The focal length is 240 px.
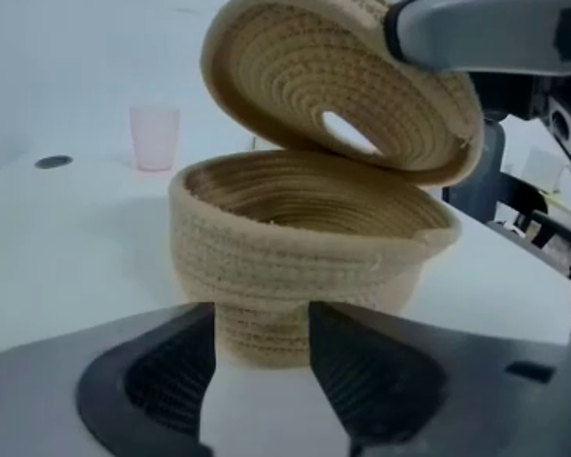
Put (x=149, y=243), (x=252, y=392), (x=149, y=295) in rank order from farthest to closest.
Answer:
(x=149, y=243), (x=149, y=295), (x=252, y=392)

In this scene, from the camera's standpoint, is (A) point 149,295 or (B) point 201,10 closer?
(A) point 149,295

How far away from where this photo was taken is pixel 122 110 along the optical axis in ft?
1.176

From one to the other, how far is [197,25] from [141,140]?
0.269m

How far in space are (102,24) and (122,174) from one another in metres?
0.298

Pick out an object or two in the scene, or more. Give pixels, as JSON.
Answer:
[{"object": "round woven basket", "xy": [305, 235]}]

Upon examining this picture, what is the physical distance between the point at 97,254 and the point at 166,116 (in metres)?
0.231

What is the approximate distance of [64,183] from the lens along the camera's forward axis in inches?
9.53

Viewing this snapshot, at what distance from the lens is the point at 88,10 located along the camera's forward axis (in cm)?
21.9

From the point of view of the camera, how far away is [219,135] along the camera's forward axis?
0.483 metres

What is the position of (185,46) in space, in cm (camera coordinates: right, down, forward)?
(-19.0, -34.7, 34.3)

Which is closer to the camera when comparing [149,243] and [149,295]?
[149,295]

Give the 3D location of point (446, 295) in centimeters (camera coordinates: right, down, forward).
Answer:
(15.2, 6.7, 20.8)

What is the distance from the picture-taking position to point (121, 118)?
365mm

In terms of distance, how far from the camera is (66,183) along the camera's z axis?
24.3 centimetres

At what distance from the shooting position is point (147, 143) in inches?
11.63

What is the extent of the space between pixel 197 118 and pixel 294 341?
470 millimetres

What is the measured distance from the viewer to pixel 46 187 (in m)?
0.224
